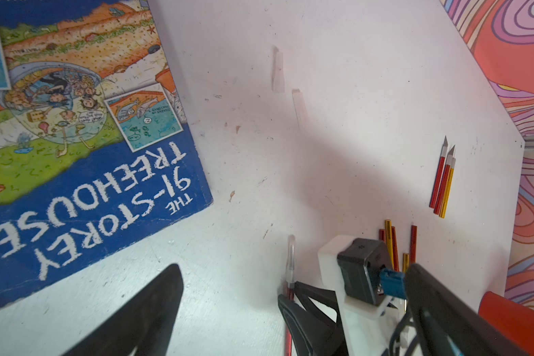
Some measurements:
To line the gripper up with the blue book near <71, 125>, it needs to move 5.5 in left.
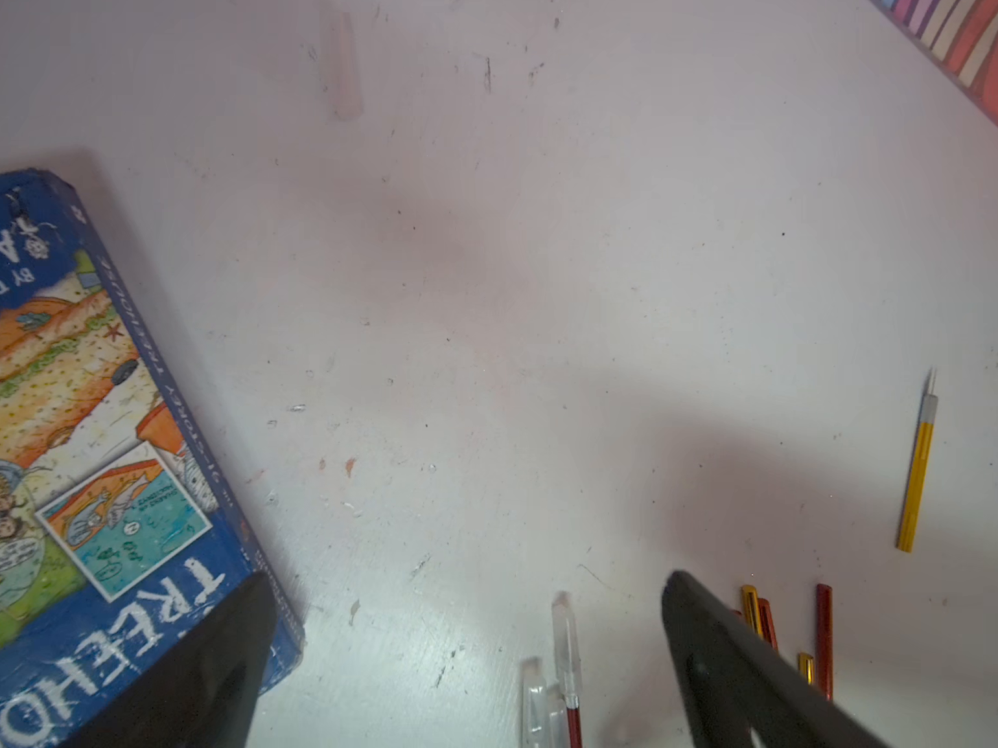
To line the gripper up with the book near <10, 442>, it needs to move 5.8 in left.
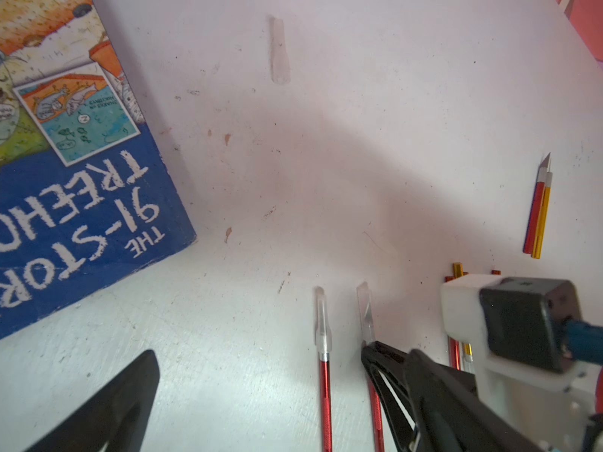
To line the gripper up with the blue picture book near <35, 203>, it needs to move 4.4 in left.
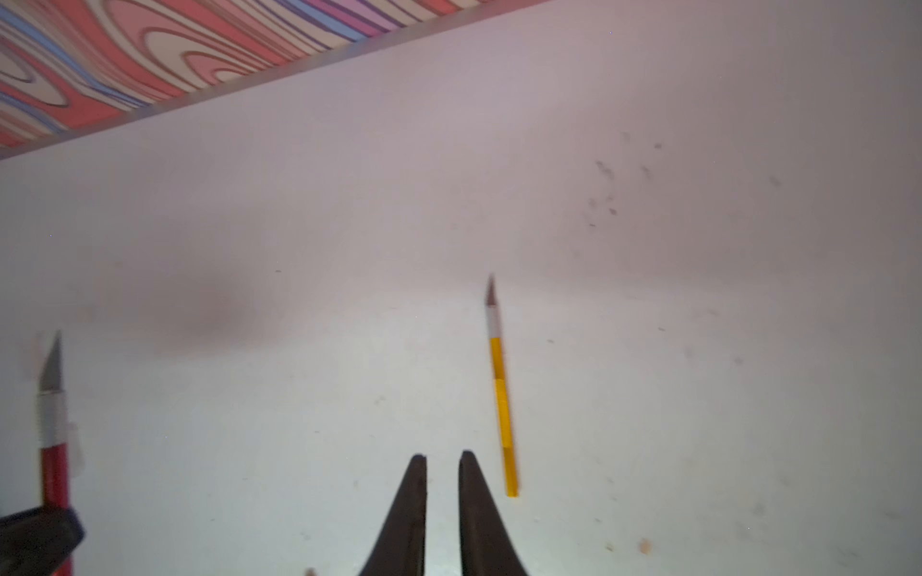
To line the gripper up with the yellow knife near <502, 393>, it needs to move 1.5 in right.
